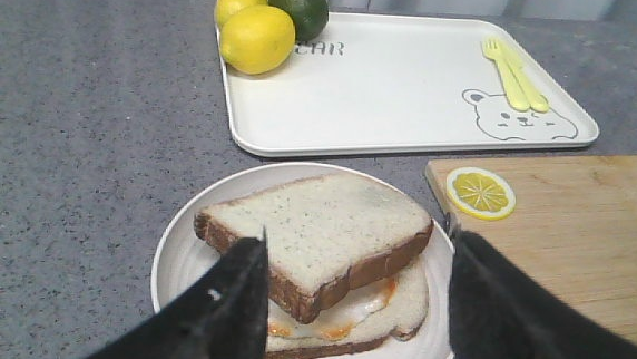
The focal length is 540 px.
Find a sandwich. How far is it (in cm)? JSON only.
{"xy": [348, 238], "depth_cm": 33.5}
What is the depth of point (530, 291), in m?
0.09
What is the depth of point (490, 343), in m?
0.09
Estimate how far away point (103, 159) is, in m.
0.43
